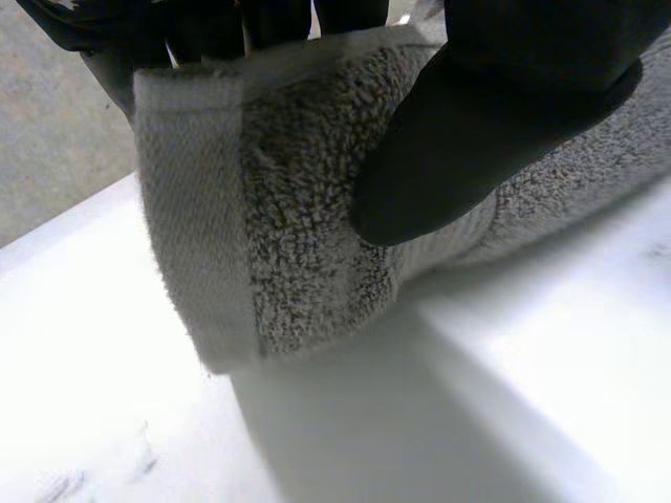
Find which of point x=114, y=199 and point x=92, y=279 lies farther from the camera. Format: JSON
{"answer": "point x=114, y=199"}
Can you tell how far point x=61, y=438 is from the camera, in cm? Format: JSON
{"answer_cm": 27.1}
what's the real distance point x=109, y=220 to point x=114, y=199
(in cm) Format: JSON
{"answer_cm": 7.2}
